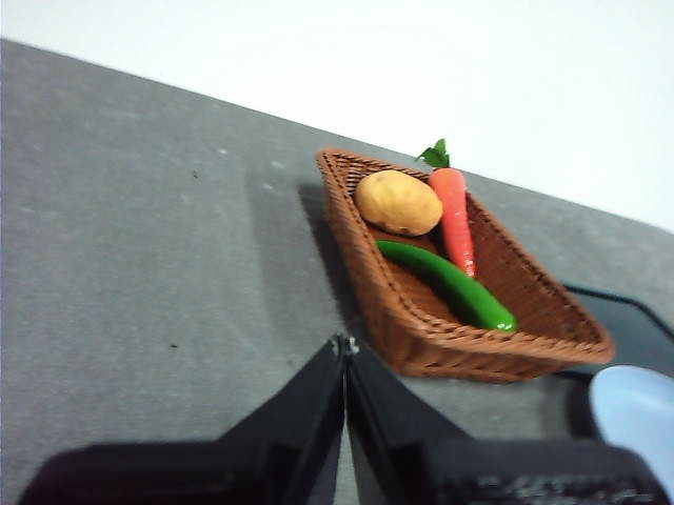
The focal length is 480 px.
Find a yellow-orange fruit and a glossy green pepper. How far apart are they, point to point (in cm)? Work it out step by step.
Yellow-orange fruit: pixel (398, 203), depth ≈ 47.2 cm
Glossy green pepper: pixel (448, 285), depth ≈ 40.9 cm
Offset in the image plane ≈ 8.5 cm
Depth offset = 47.2 - 40.9 = 6.3 cm
Straight-line distance = sqrt(offset in the image plane^2 + depth offset^2) = sqrt(8.5^2 + 6.3^2) = 10.6 cm
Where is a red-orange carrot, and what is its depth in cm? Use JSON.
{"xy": [455, 216], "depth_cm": 49.8}
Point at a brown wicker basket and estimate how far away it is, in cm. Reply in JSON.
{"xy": [421, 326], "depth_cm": 28.6}
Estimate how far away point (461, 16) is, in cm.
71.0
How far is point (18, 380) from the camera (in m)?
0.233
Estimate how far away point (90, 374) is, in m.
0.250
